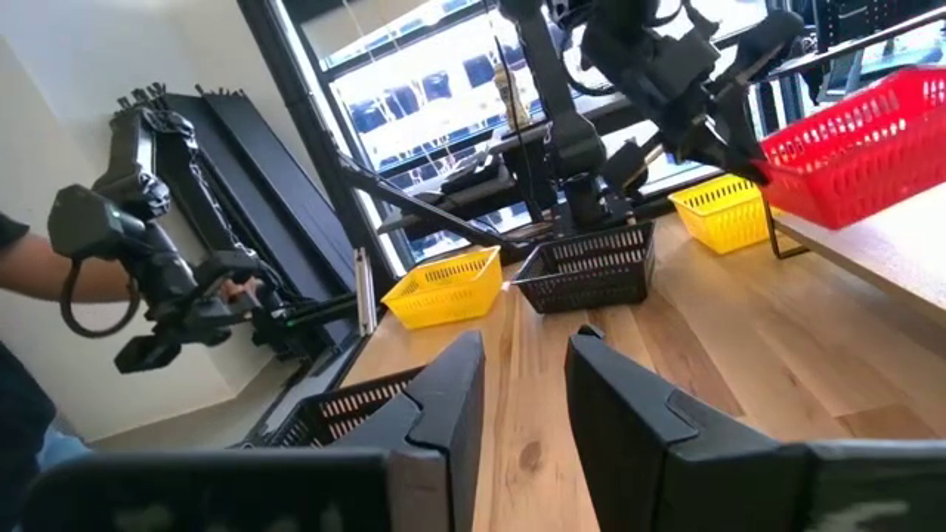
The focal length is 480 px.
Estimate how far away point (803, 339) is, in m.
0.369
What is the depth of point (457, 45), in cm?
311.2
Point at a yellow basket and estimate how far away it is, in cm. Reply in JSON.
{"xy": [448, 290], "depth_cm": 62.1}
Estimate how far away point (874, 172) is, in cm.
35.4
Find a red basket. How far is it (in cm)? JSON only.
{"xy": [859, 157], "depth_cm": 34.6}
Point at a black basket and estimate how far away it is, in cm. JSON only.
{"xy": [586, 272], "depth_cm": 51.8}
